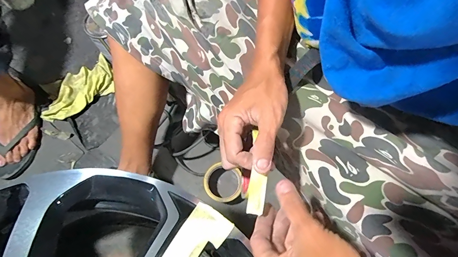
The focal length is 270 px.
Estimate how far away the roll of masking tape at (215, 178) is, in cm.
66.6
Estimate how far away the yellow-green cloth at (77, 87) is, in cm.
78.2
